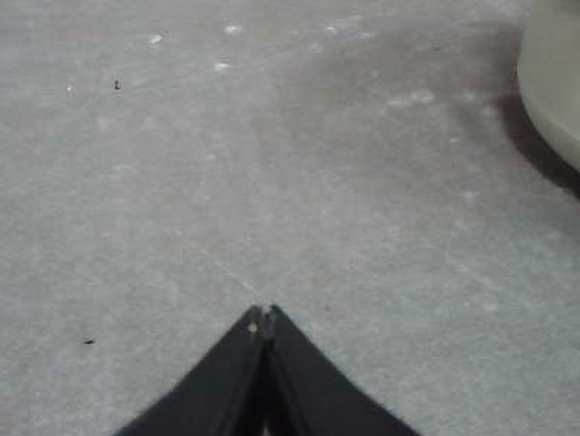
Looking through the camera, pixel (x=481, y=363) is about 10.1 inches away.
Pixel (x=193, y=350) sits 10.6 inches from the camera.
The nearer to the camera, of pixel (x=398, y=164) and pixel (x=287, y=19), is pixel (x=398, y=164).
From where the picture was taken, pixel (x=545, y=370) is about 10.0 inches away.
